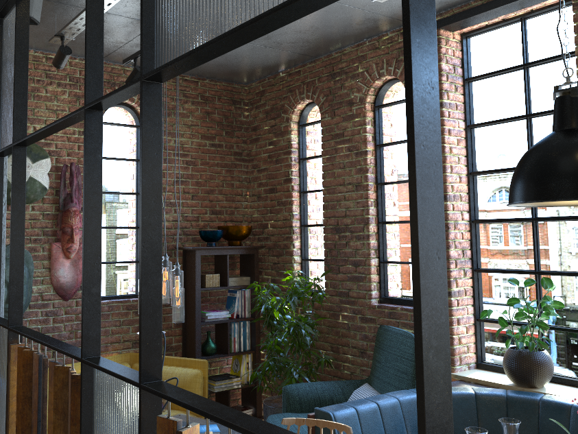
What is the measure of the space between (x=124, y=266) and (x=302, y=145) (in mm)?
1977

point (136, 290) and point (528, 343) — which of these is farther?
point (136, 290)

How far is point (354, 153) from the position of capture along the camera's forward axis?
4.98 metres

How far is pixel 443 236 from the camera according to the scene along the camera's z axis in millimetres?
756

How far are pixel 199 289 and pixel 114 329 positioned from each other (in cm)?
81

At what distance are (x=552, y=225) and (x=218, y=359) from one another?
10.5ft

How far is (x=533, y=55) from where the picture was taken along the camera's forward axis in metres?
4.14

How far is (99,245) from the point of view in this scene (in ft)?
5.16

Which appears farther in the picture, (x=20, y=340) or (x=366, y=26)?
(x=366, y=26)

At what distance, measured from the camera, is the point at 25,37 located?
84.8 inches

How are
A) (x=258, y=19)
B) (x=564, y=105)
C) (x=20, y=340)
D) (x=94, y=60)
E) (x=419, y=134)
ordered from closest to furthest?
(x=419, y=134) < (x=258, y=19) < (x=94, y=60) < (x=20, y=340) < (x=564, y=105)

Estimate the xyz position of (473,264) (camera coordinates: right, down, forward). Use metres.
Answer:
(1.29, 0.33, 4.44)

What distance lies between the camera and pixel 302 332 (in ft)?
15.4

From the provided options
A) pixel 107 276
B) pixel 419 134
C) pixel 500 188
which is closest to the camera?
pixel 419 134

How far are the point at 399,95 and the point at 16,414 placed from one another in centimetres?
370

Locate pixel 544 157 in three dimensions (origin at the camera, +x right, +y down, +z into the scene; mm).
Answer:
(1013, -242, 2528)

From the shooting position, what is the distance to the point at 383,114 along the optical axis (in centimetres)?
493

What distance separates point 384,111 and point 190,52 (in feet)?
13.0

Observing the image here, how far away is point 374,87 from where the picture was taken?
487cm

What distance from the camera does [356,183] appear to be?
4.97 meters

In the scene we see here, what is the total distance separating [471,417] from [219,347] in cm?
254

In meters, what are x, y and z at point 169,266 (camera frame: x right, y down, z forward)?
(-0.72, 0.30, 3.63)

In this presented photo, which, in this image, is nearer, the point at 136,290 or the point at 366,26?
the point at 366,26
